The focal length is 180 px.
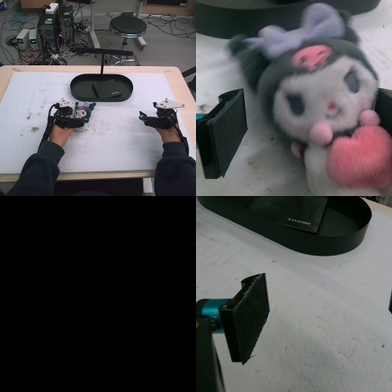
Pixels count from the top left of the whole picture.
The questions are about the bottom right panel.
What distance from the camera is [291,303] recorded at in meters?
0.180

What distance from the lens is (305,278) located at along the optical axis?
0.201 meters

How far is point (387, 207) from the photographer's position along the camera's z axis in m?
0.322

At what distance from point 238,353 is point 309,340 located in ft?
0.287

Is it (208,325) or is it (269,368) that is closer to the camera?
(208,325)

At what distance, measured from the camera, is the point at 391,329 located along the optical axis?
0.533ft

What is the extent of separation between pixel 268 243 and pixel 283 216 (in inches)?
2.01

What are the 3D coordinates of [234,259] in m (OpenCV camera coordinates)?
(-0.068, -0.041, 0.217)

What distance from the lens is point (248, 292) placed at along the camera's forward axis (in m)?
0.088

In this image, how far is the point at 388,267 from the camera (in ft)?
0.709

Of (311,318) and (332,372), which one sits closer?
(332,372)

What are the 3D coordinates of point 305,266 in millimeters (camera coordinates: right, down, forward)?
(14, -33, 213)

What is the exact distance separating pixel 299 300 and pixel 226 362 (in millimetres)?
83

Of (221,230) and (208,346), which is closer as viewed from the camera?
(208,346)

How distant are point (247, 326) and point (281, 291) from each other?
0.106 meters

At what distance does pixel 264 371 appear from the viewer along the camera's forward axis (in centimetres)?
14.0

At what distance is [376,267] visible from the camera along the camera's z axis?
21.6cm
